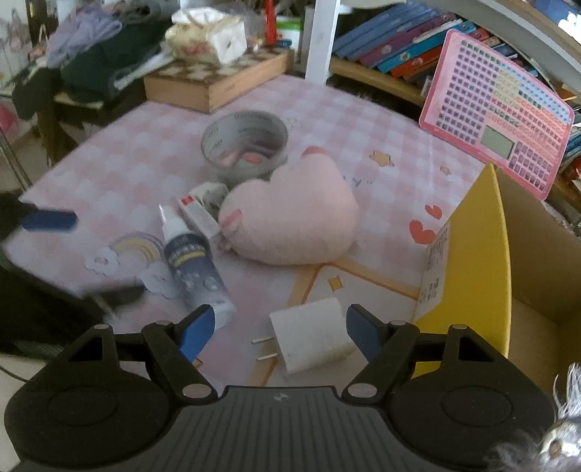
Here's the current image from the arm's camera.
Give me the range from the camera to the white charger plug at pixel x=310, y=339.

Approx. 18.4 centimeters.

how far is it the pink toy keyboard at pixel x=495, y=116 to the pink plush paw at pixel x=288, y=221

Approx. 47.0 centimeters.

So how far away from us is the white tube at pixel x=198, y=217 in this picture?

Approx. 22.1 centimeters.

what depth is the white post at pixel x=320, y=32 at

Approx. 42.1 centimeters.

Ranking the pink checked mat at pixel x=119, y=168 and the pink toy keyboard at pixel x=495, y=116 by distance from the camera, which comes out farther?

The pink toy keyboard.

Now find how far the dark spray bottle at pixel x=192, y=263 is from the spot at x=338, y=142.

Approx. 26.7 centimeters.

